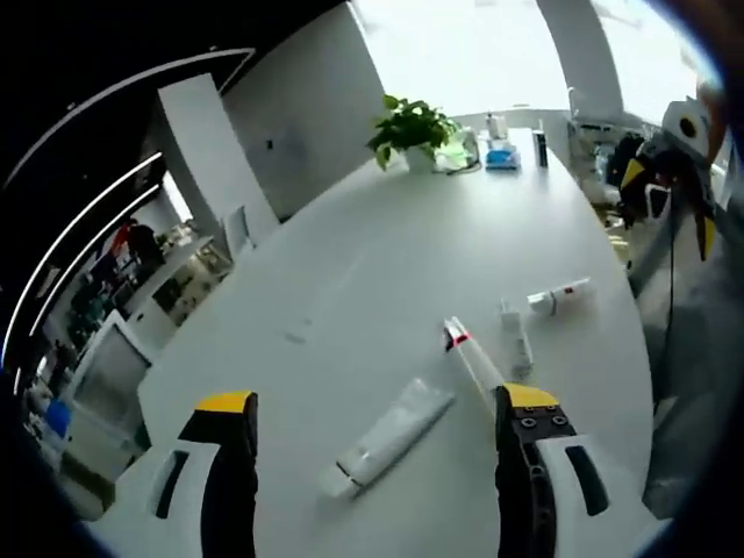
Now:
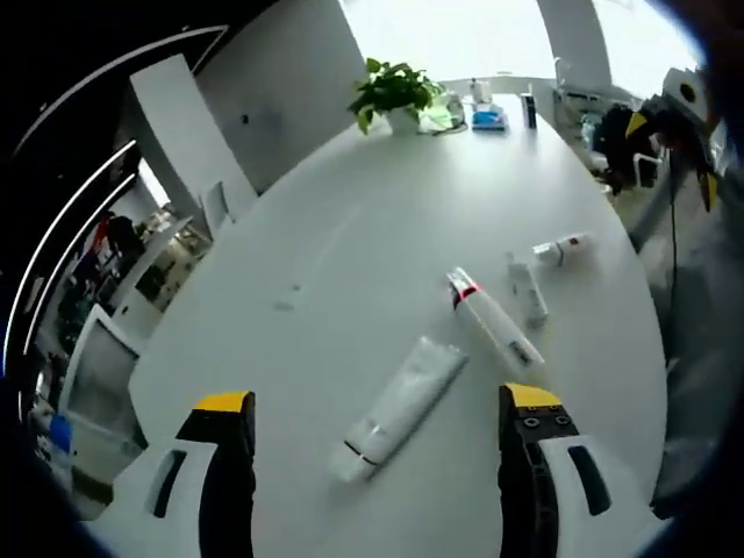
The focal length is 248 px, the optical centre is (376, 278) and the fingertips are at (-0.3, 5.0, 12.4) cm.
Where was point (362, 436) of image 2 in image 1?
[352, 460]
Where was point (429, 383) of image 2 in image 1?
[415, 421]
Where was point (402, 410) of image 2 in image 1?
[389, 441]
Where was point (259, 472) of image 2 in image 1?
[261, 474]
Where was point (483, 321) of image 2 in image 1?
[470, 367]
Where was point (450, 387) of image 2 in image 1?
[434, 426]
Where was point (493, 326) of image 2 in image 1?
[479, 373]
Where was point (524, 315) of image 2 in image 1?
[511, 363]
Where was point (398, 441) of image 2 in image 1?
[384, 467]
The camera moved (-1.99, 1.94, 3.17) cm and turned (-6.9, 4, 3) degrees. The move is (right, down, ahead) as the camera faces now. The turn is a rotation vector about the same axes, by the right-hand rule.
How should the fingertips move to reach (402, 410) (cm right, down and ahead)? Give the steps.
Match in image 1: (389, 441)
Lens distortion: noticeable, but triangulation still works here
Corrected for the turn = (389, 441) rotated by (6.9, -4, -3) degrees = (379, 401)
Shift in x = 379 − 402 = -23 px
Pixels from centre = 379 − 376 = 3 px
Depth = (focal length × move right − pixels from centre × move ahead) / shift = (248 × (-1.99) − 3 × 3.17) / (-23) = (-493.52 − 9.51) / (-23) = -503.03 / (-23) = 21.9 cm
Right of the camera ≈ 2.5 cm
Down from the camera ≈ 13.0 cm
Offset = (right, down, depth) − fingertips = (2.5, 13.0, 21.9) − (-0.3, 5.0, 12.4) = (2.8, 8.0, 9.5) cm
If I closed now, would that point be between the fingertips? no
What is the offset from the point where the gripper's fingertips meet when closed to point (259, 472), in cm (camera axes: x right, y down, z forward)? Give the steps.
Match in image 1: (261, 474)
Lens distortion: too large to triangulate
Depth ≈ 21.5 cm
Right of the camera ≈ -14.9 cm
Down from the camera ≈ 24.7 cm
Offset = (right, down, depth) − fingertips = (-14.9, 24.7, 21.5) − (-0.3, 5.0, 12.4) = (-14.6, 19.7, 9.1) cm
If I closed now, would that point be between the fingertips? no
